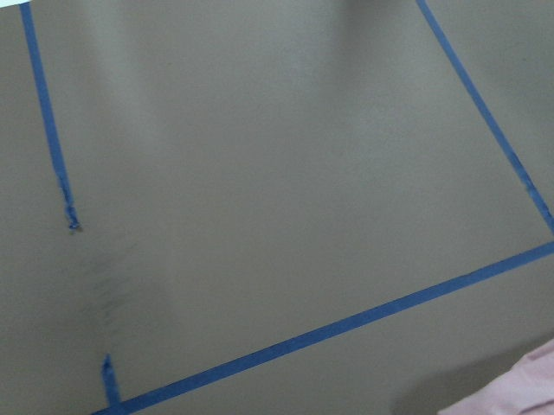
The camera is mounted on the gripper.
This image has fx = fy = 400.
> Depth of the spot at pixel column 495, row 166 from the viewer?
14.9 inches
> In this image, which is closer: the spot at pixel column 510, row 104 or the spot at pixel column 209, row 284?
the spot at pixel column 209, row 284
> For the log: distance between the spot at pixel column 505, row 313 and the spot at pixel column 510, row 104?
8.2 inches
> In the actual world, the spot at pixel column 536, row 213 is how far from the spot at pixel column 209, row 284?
11.8 inches
